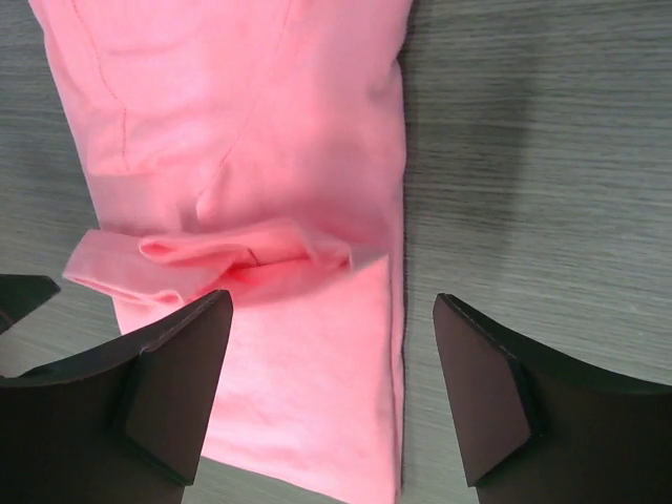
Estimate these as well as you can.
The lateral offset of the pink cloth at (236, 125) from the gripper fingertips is 4.4 cm left.
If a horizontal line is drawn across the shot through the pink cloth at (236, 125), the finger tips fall below it.
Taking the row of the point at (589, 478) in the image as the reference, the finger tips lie above it.
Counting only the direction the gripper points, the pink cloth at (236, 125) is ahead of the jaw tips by 8.4 cm.
